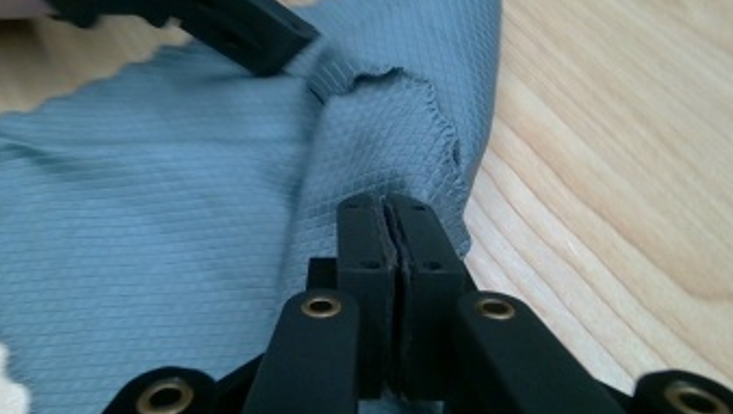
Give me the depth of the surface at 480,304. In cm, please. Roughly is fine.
7 centimeters
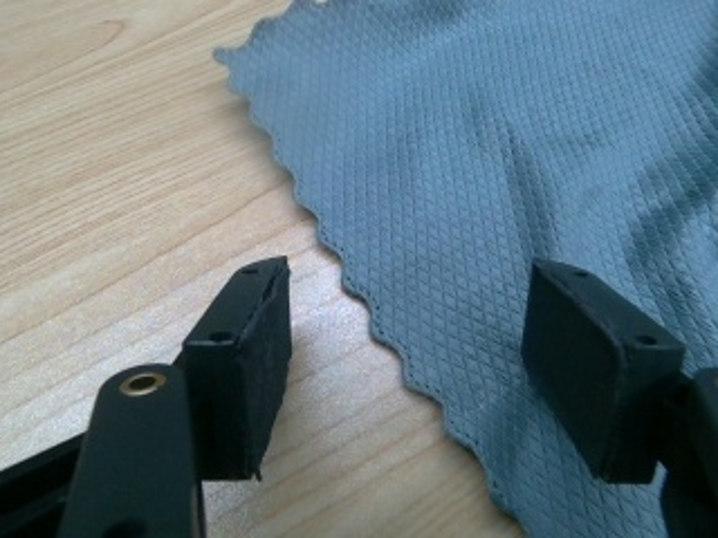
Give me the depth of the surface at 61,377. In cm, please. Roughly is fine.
11 centimeters
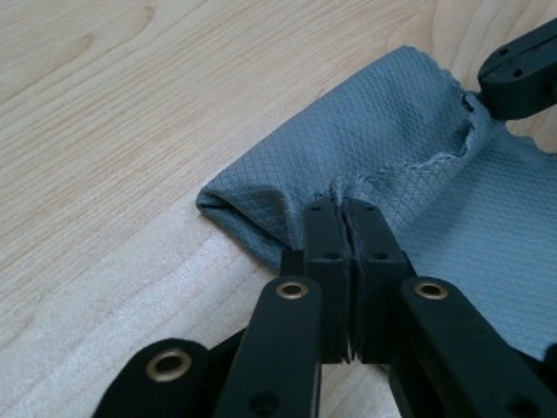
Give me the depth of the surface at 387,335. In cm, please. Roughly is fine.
7 centimeters
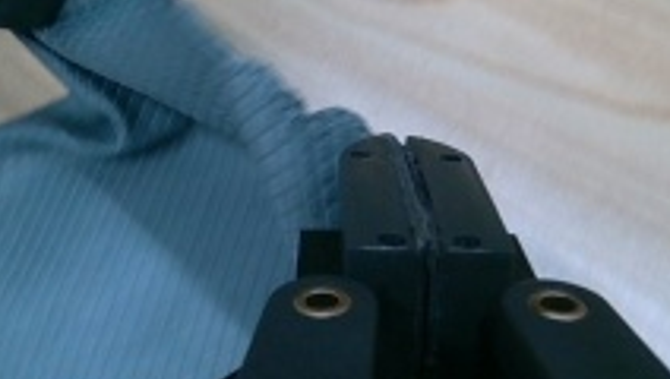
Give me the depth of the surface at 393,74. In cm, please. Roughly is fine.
17 centimeters
